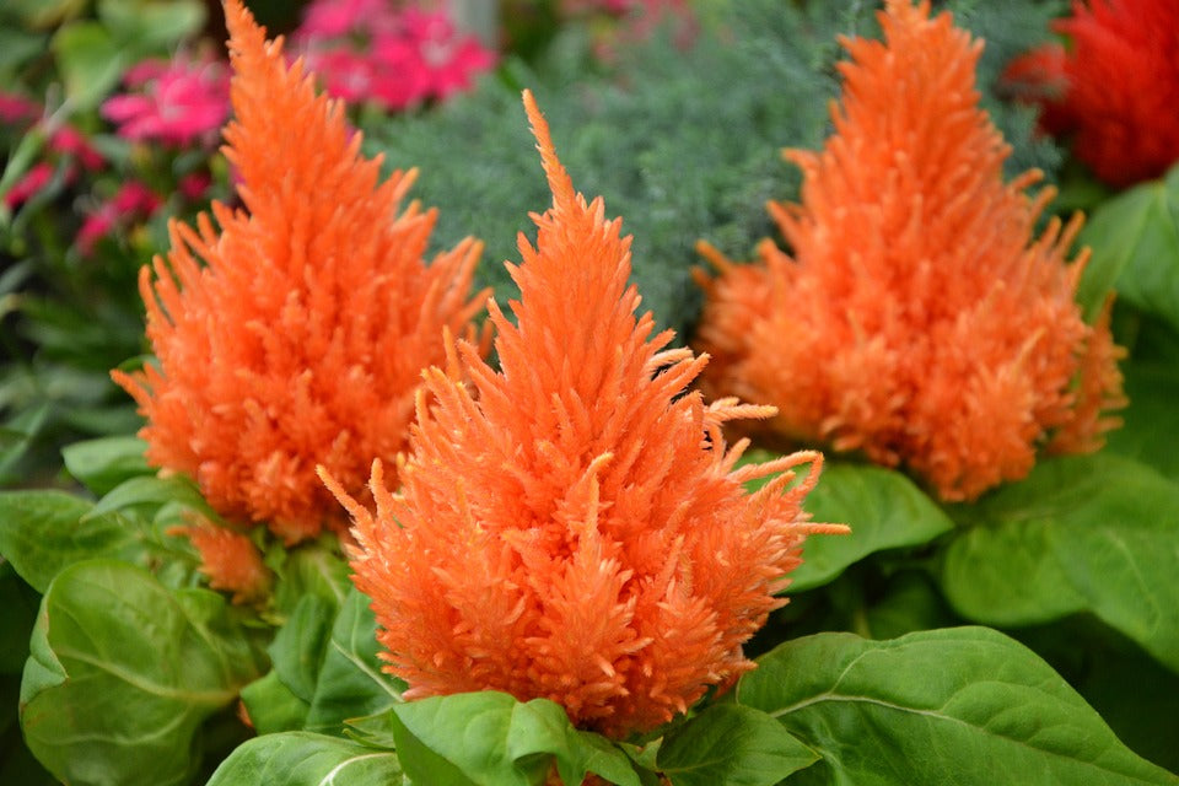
Query: Find the depth of pixel [1023, 295]. No need to be exact.
Result: 427 mm
Query: depth from camera for the green leaf at [867, 520]
No need to be exact.
Result: 415 mm
Query: Measure the orange floret at [576, 505] to the green leaf at [867, 520], straight line. No need to be exact.
Result: 106 mm
